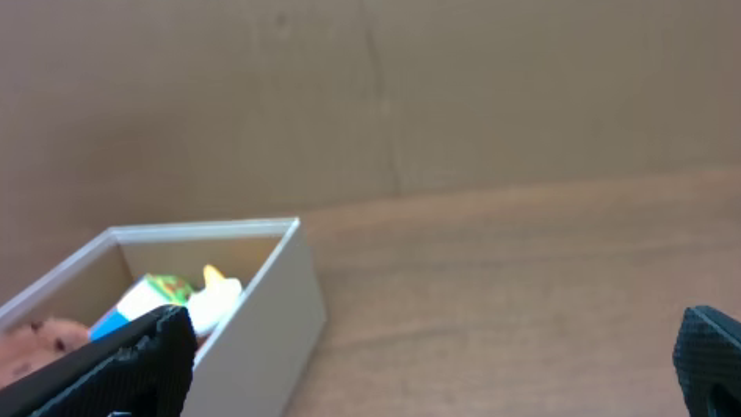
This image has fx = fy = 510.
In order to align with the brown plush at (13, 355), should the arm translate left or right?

left

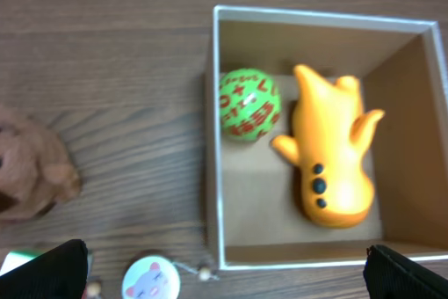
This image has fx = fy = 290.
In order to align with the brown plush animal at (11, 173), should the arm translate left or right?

left

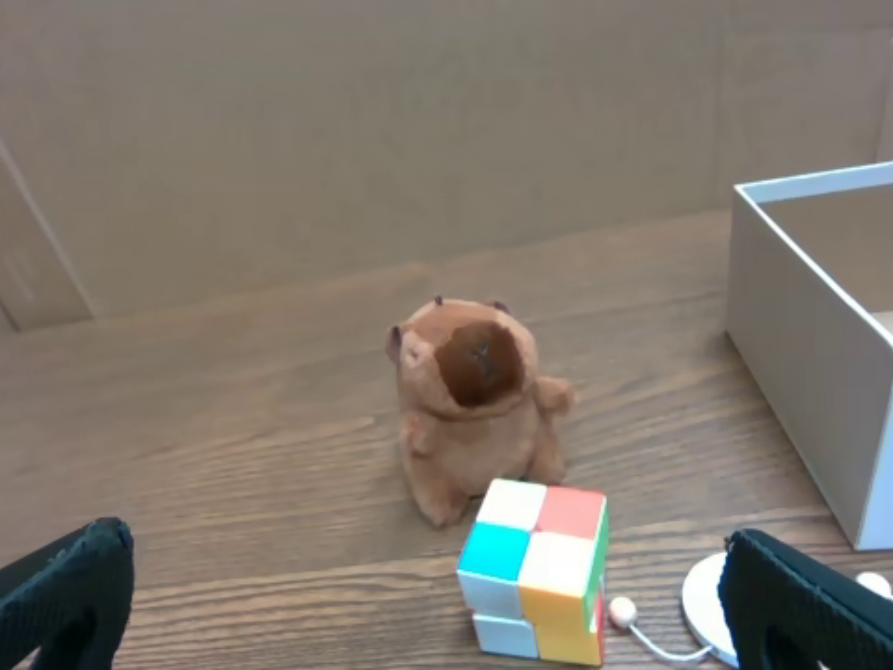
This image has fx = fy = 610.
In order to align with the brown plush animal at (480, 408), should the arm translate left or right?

right

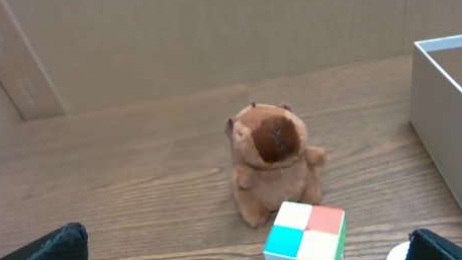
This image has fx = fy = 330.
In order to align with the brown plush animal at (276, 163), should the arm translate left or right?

right

